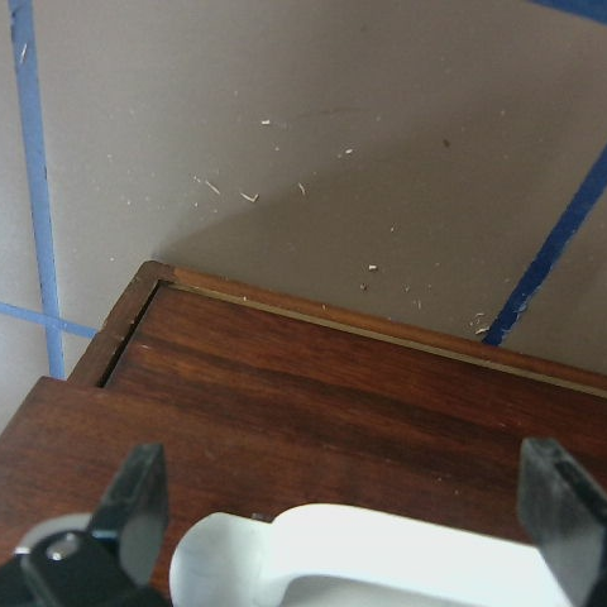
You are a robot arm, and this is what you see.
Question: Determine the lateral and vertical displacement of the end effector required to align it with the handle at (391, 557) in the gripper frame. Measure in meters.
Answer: Right 0.017 m and down 0.045 m.

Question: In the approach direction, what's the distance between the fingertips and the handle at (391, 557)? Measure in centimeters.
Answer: 1.6 cm.

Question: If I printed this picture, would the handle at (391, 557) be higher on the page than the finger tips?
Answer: No.

